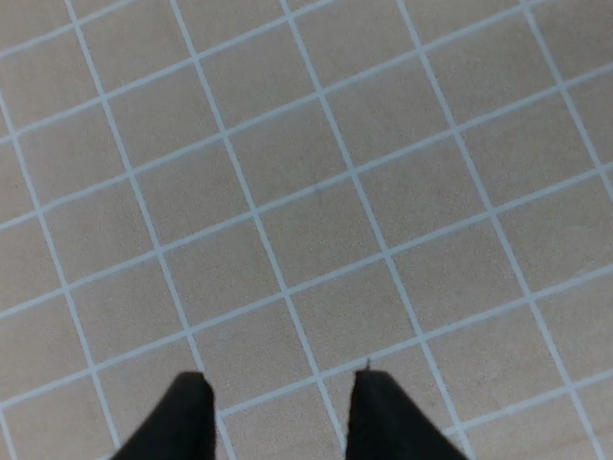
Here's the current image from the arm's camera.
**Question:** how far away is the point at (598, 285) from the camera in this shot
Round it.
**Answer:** I'd estimate 32 centimeters.

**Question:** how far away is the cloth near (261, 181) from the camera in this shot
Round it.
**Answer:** I'd estimate 34 centimeters.

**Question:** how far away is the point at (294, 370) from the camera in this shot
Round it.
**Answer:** I'd estimate 33 centimeters.

